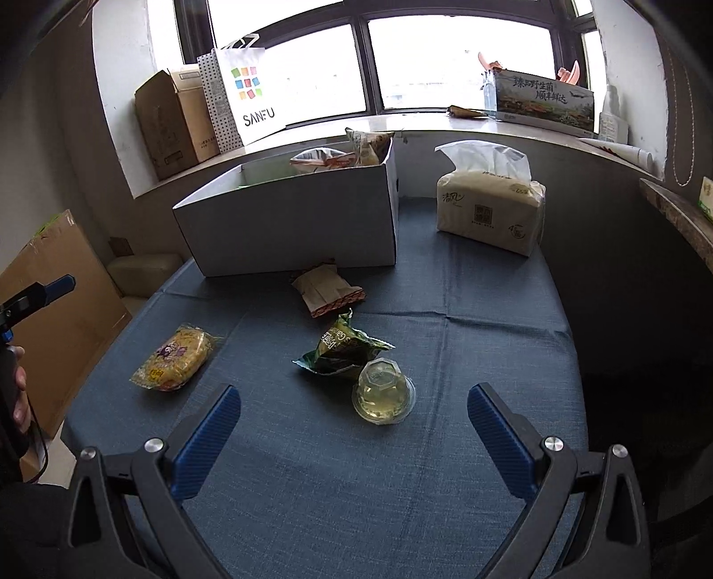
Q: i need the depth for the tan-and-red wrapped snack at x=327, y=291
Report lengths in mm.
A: 274 millimetres.
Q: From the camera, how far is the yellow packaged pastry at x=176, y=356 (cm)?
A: 23.0 centimetres.
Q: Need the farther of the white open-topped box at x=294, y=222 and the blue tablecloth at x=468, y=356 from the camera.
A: The white open-topped box.
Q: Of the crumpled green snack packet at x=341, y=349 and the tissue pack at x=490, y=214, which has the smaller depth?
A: The crumpled green snack packet.
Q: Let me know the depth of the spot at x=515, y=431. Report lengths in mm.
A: 69 millimetres.
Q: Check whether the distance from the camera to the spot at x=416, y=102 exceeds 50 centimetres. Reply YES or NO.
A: YES.
